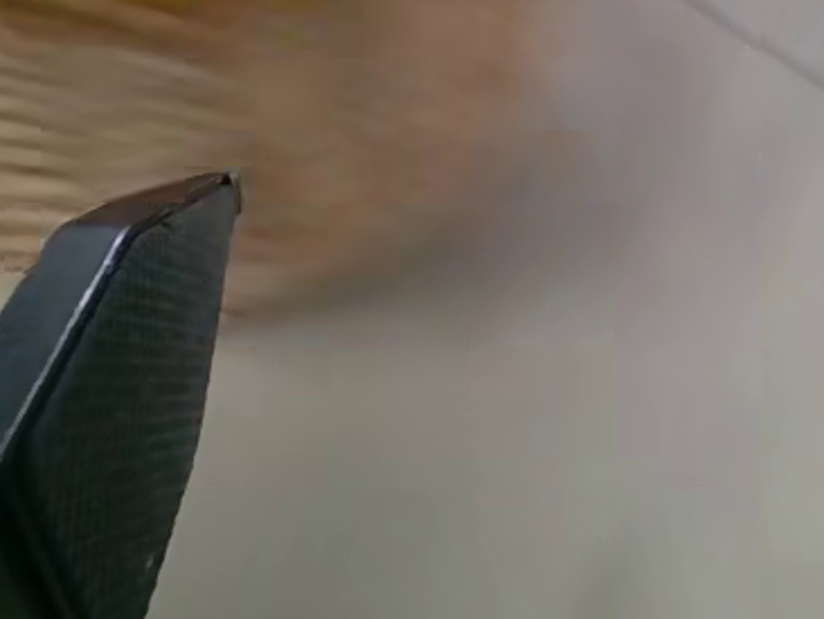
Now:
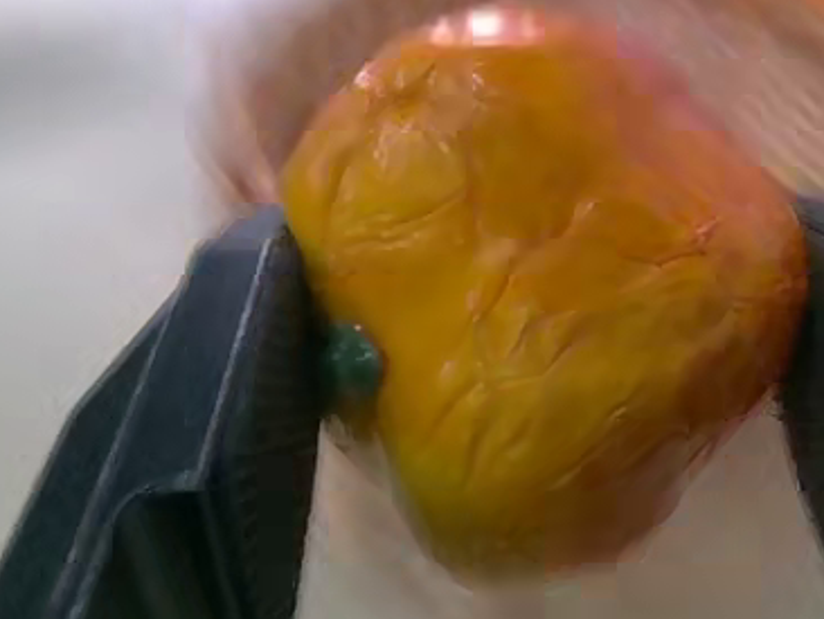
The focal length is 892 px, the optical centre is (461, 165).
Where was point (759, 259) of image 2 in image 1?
moved
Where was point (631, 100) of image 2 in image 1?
moved
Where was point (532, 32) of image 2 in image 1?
moved
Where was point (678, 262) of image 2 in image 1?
moved
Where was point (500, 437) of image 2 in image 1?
moved
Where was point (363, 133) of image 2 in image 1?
moved
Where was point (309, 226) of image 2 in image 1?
moved
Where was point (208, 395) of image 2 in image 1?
on the gripper
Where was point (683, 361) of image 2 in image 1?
moved
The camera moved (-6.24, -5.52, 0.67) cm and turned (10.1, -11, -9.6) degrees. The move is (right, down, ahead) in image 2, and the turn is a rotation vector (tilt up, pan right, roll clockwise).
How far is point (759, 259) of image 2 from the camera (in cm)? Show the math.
Same point in image 1: it moved, so can't triangulate
Depth ≈ 7.8 cm
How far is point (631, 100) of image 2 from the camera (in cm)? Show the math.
Same point in image 1: it moved, so can't triangulate
Depth ≈ 8.5 cm
